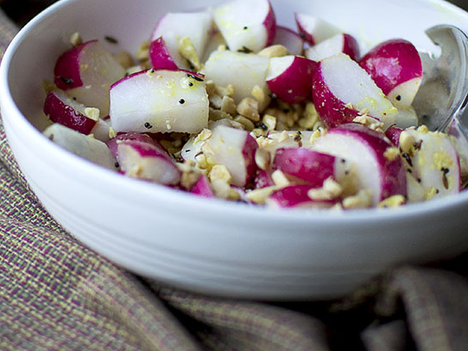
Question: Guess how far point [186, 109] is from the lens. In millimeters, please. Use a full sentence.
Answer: Point [186, 109] has a depth from the camera of 483 millimeters.

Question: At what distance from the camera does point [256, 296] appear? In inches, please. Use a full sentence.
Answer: Measured from the camera, point [256, 296] is 17 inches away.

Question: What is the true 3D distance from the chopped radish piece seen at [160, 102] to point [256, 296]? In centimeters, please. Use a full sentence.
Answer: The 3D distance between the chopped radish piece seen at [160, 102] and point [256, 296] comes to 8 centimeters.

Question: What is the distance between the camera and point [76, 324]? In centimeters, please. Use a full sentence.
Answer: Measured from the camera, point [76, 324] is 46 centimeters away.

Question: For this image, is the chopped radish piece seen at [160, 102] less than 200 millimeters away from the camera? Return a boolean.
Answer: false

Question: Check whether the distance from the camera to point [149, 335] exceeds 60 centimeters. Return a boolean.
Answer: false

